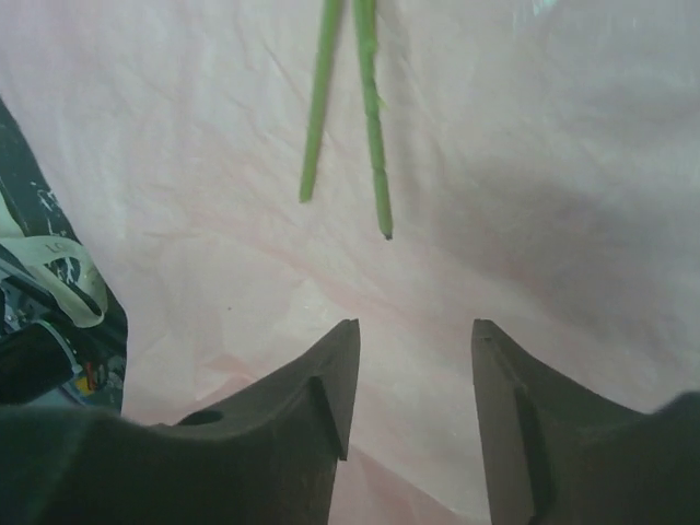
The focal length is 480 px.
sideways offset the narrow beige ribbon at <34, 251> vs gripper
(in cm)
Left: 30.5 cm
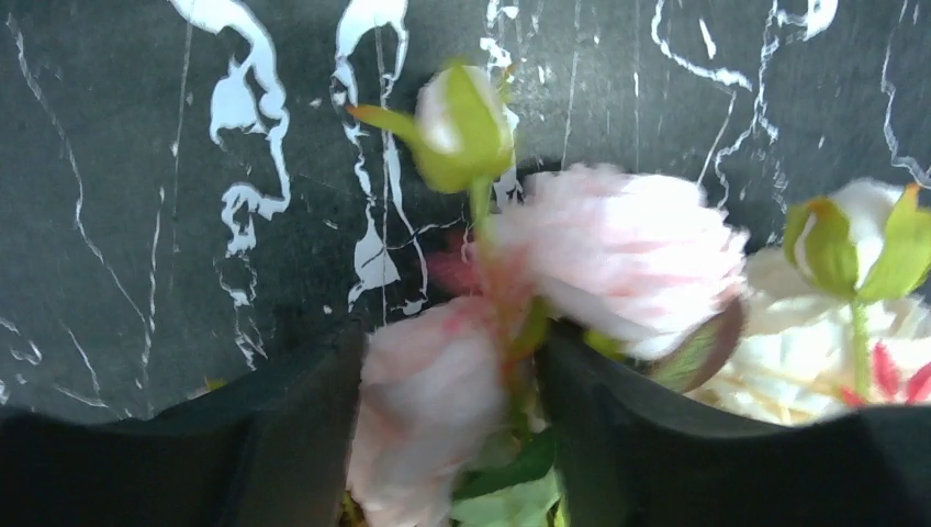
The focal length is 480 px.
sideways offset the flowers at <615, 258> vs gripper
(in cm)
Right: 4.2 cm
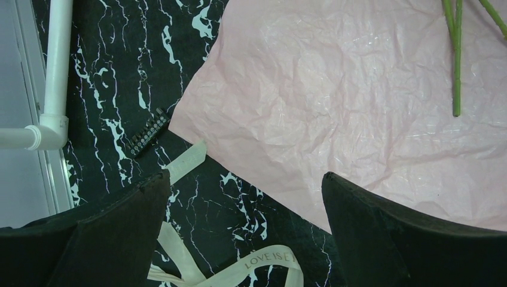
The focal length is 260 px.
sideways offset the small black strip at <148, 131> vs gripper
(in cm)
Left: 13.1 cm
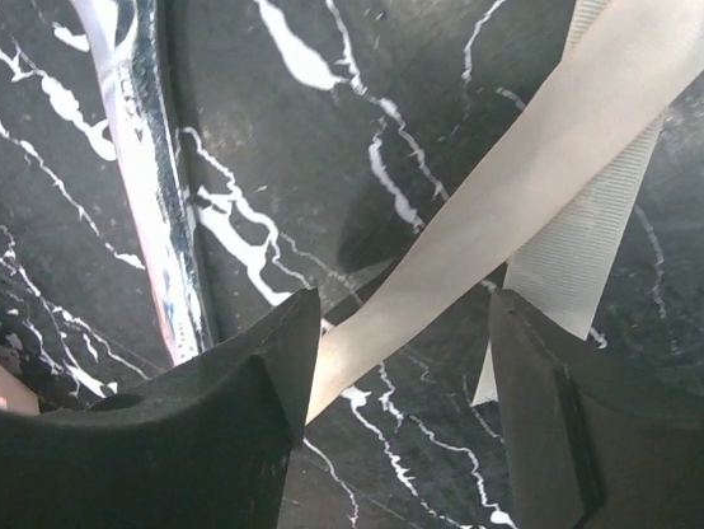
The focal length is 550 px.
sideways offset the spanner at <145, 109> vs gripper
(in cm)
Left: 6.8 cm
